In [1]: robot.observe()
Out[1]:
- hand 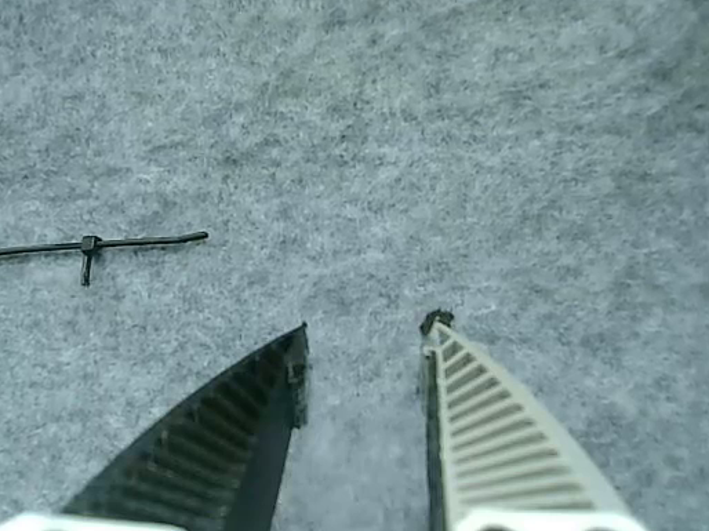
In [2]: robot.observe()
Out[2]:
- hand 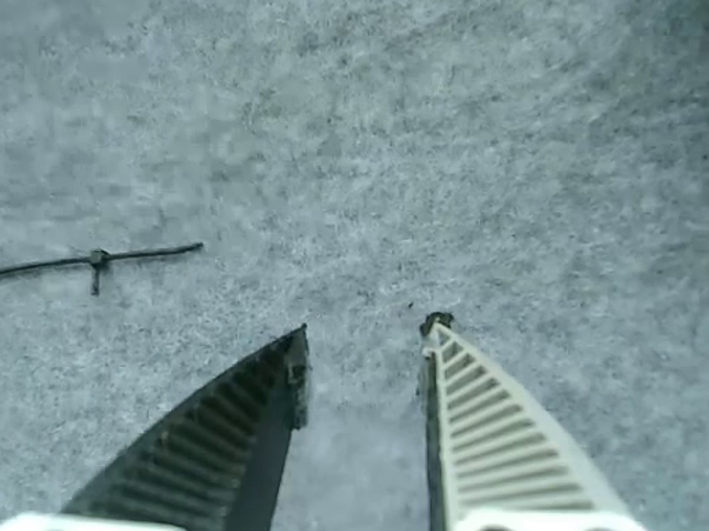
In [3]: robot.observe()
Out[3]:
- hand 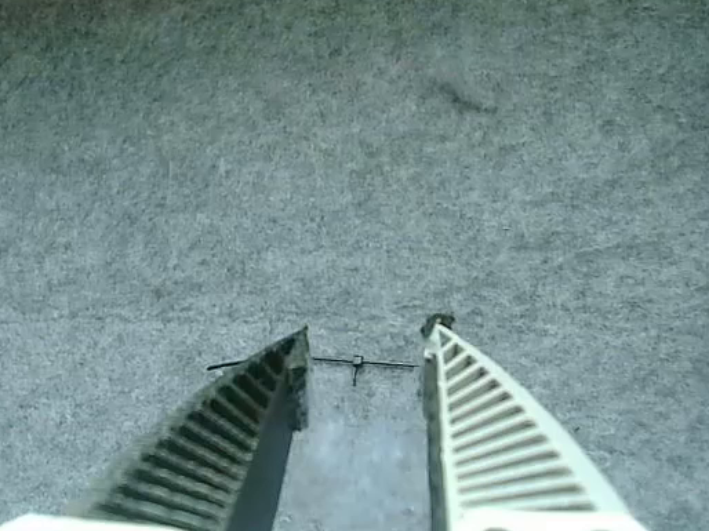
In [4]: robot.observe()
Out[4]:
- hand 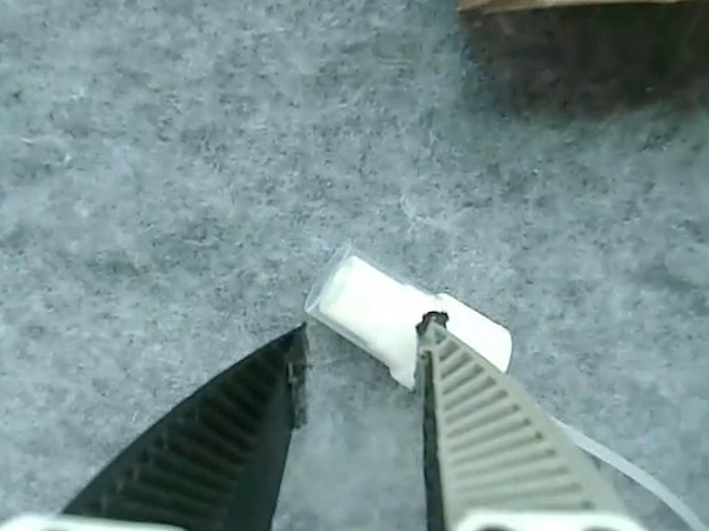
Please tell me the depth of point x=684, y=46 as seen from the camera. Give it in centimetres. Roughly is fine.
13

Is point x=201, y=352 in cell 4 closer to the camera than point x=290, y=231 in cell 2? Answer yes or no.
yes

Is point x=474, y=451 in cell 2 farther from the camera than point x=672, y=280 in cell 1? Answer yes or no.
no

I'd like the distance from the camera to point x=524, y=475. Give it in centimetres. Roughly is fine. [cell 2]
9

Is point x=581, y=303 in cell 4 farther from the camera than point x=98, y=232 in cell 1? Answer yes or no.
no

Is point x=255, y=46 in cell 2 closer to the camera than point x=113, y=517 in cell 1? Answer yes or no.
no

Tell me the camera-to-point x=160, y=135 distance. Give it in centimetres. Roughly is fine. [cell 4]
13

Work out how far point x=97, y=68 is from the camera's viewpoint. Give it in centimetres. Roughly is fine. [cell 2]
19

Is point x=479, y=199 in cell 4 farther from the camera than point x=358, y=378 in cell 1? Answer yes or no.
no

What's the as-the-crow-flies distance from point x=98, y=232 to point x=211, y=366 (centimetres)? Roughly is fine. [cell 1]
5

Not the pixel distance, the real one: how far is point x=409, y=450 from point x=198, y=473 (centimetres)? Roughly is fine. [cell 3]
20

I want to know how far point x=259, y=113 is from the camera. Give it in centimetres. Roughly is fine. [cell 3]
33

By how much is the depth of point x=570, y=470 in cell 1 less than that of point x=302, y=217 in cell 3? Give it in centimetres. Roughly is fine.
22

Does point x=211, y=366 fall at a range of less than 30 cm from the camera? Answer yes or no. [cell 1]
yes

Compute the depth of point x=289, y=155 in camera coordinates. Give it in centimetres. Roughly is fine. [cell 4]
13

